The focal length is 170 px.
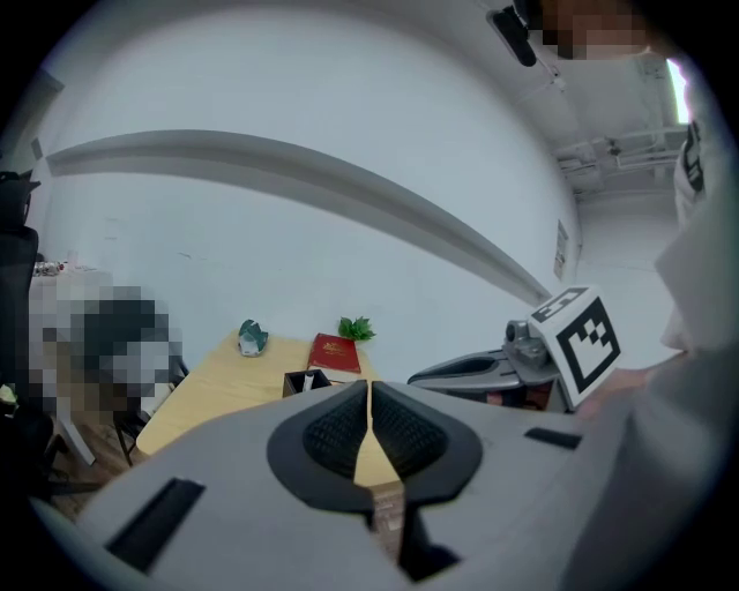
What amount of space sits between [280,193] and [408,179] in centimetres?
54.3

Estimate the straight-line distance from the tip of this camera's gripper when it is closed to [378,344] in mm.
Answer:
823

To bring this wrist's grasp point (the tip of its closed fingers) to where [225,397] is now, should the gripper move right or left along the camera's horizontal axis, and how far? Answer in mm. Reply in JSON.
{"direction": "left", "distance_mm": 367}

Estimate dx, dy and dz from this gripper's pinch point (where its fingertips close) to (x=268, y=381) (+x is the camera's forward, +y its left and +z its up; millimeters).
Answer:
(336, 309, -204)

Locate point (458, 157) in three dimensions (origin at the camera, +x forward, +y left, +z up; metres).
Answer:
(0.674, -0.443, 0.684)

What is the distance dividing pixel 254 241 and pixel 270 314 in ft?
1.070

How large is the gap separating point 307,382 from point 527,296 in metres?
1.886

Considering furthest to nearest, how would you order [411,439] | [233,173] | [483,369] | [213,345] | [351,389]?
[213,345] → [233,173] → [483,369] → [351,389] → [411,439]

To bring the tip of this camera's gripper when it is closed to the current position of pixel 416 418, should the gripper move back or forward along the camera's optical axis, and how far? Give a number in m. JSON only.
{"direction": "back", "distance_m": 0.046}

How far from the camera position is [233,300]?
658 millimetres

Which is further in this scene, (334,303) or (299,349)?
(334,303)

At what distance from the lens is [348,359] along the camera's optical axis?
638 mm

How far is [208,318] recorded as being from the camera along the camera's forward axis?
2.063 ft

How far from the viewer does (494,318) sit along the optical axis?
1.185 metres

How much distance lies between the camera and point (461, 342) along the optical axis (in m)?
1.107

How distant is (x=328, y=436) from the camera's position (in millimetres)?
62

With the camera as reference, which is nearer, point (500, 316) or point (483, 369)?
point (483, 369)

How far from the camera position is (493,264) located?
1078 millimetres

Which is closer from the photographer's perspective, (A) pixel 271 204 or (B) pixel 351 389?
(B) pixel 351 389

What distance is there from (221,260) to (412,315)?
38.36 inches

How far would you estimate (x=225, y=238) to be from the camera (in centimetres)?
60.4

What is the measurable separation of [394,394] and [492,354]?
0.146 meters

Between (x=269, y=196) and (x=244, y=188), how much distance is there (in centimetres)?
12.6

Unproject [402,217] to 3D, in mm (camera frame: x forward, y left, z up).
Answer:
(818, -164, 388)

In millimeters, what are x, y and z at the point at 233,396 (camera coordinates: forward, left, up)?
(340, 345, -258)

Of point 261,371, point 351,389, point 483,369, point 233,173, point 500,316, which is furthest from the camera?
point 500,316

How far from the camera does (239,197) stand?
589 millimetres
